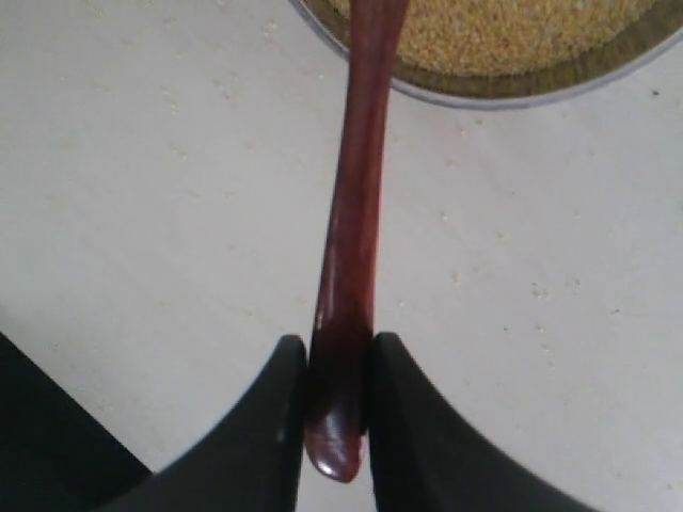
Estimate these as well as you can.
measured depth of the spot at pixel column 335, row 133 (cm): 22.3
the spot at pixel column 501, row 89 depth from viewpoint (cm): 15.8
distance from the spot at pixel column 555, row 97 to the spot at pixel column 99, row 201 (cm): 20.4
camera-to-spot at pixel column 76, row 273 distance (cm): 26.8
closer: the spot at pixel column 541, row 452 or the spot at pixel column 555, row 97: spot at pixel column 555, row 97
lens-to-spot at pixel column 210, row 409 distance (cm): 28.6
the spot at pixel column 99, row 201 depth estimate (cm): 25.1
